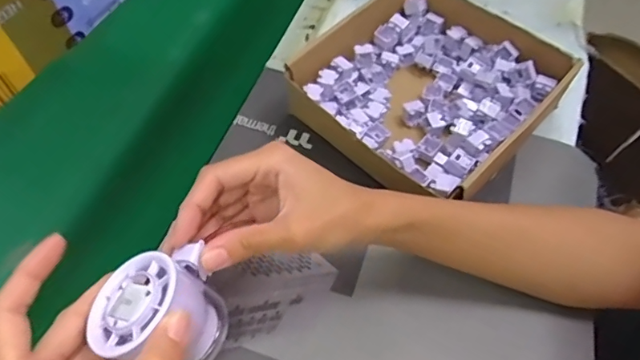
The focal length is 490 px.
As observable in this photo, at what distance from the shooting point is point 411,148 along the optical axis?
0.458m

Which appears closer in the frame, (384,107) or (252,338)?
(252,338)

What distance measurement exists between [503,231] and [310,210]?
0.151 metres

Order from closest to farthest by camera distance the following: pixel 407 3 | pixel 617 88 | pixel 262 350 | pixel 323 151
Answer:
pixel 262 350 < pixel 323 151 < pixel 407 3 < pixel 617 88

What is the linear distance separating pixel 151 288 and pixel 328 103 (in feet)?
0.911

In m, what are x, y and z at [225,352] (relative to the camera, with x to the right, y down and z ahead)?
(-0.072, 0.132, 0.378)

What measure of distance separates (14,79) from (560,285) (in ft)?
1.233

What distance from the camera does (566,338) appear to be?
38.9 cm

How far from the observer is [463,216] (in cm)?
35.3

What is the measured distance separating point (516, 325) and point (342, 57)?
295mm

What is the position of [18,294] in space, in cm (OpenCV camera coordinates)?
(-15.1, 5.7, 24.9)

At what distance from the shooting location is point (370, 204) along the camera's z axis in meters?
0.328

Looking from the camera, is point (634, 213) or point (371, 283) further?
point (634, 213)

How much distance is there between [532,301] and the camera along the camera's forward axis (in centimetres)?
39.4

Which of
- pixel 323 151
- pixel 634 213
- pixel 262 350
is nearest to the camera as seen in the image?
pixel 262 350

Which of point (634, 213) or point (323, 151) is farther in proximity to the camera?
point (634, 213)

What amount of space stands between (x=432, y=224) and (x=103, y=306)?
0.215 metres

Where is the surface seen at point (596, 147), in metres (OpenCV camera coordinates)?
(0.645, -0.075, 1.124)

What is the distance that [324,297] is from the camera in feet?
1.312

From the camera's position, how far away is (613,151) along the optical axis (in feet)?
3.654

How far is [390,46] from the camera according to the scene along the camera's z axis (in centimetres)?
53.2

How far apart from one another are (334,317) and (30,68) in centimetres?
27.2

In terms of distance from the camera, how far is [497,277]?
0.373m
